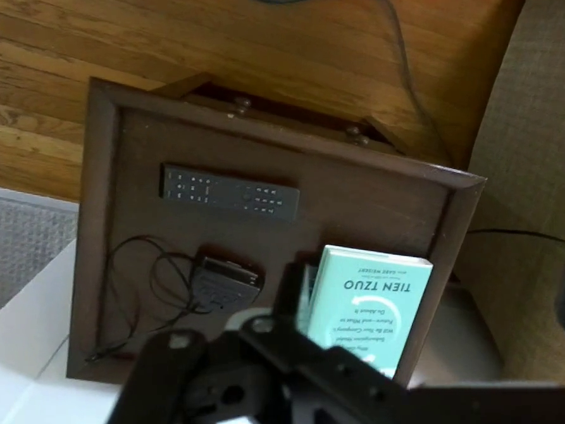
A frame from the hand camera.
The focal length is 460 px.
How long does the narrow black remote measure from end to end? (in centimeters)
17.4 cm
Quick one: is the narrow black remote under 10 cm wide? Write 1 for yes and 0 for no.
1
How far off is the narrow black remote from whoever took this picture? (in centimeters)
59.7 cm
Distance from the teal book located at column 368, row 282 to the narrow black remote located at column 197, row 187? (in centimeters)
26.3 cm
